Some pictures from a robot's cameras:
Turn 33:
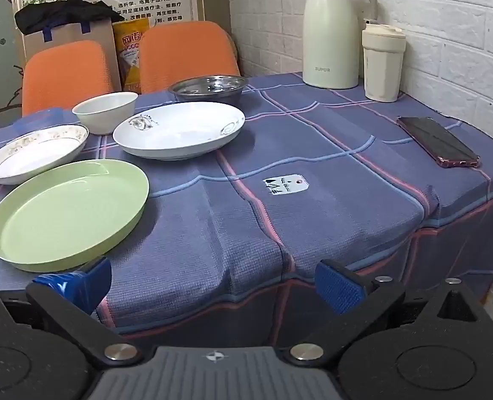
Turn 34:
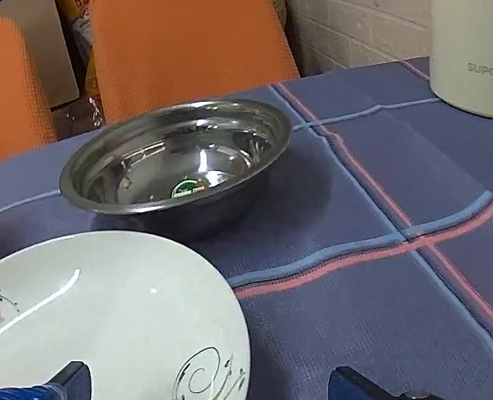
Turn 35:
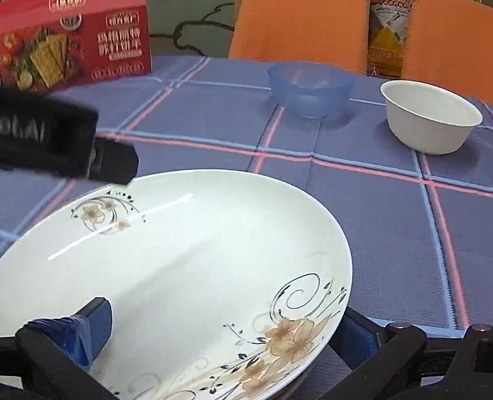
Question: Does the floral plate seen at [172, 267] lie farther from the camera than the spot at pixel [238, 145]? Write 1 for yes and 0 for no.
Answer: 0

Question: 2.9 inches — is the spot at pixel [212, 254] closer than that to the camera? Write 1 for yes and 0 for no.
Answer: 0

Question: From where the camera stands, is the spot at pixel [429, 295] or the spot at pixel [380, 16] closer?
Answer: The spot at pixel [429, 295]

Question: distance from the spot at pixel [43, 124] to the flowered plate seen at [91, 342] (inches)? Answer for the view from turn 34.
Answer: About 26.3 inches

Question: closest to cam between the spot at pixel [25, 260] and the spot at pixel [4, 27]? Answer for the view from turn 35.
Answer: The spot at pixel [25, 260]

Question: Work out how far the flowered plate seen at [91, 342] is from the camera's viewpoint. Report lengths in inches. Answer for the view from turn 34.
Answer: About 7.9 inches

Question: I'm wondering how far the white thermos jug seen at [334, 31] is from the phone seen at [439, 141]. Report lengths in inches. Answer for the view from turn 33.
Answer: About 13.1 inches

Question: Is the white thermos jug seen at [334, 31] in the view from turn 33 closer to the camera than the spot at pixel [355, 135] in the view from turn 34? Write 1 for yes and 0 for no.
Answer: 0

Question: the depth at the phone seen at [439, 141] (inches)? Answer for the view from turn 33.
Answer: About 14.9 inches

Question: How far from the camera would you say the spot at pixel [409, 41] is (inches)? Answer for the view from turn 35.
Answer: About 32.9 inches

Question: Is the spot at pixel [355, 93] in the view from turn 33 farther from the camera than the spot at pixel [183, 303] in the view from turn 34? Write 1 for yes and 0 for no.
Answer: 1

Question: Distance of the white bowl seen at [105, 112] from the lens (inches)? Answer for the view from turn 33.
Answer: About 16.8 inches

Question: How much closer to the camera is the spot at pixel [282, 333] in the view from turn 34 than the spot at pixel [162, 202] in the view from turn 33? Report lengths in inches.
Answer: 4.2 inches

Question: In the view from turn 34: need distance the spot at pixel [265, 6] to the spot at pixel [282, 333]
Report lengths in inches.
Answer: About 30.6 inches

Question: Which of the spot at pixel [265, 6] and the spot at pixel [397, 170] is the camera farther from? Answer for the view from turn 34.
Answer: The spot at pixel [265, 6]

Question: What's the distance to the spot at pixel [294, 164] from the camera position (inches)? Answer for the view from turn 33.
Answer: About 13.8 inches

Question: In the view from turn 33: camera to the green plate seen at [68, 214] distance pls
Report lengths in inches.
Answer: About 11.2 inches

